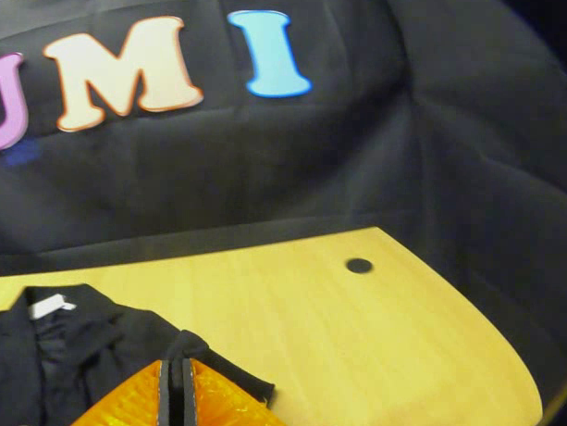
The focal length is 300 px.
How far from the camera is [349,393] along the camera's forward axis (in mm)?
261

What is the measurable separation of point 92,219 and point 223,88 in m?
0.501

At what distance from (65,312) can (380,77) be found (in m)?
1.010

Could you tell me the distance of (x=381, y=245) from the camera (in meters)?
0.594

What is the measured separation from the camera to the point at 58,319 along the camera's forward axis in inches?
13.68

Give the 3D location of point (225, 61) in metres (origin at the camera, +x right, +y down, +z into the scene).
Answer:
(-0.100, -0.419, 0.655)

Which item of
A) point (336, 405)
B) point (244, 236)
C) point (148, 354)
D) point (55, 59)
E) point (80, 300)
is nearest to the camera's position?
point (336, 405)

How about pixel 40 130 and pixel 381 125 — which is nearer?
pixel 40 130

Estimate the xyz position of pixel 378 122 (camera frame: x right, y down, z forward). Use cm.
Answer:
(30.0, -29.9, 84.0)

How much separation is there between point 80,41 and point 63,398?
2.709 feet

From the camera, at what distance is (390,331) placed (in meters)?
0.355

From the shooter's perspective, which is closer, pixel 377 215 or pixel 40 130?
pixel 40 130

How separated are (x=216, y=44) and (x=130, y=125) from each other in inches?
12.39

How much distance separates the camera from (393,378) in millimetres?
278

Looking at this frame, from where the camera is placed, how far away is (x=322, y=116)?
778 millimetres

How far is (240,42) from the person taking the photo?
2.139 feet

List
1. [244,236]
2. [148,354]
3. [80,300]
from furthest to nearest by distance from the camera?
1. [244,236]
2. [80,300]
3. [148,354]

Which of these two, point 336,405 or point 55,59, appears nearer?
point 336,405

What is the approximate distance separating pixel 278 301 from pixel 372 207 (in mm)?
598

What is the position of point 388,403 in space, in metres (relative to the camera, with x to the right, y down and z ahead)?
(0.131, 0.201, 0.245)

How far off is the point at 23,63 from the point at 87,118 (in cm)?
26.9

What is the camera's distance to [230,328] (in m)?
0.363

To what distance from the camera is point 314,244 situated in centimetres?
60.8
